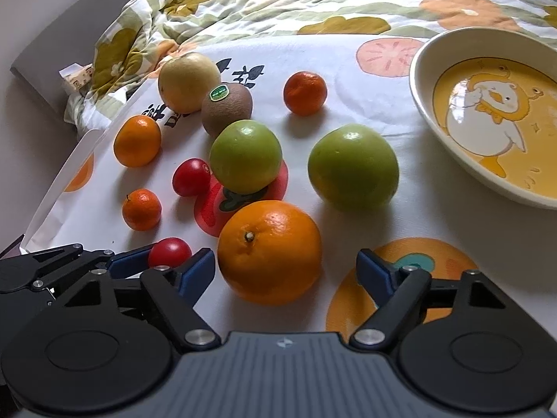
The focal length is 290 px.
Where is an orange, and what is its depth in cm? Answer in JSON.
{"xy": [270, 250], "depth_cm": 14.1}
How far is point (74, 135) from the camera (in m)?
1.068
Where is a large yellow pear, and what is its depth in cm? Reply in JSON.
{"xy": [188, 77], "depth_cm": 27.7}
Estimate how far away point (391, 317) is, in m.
0.065
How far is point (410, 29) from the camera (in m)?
0.566
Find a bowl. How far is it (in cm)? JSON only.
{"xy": [502, 99], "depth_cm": 18.7}
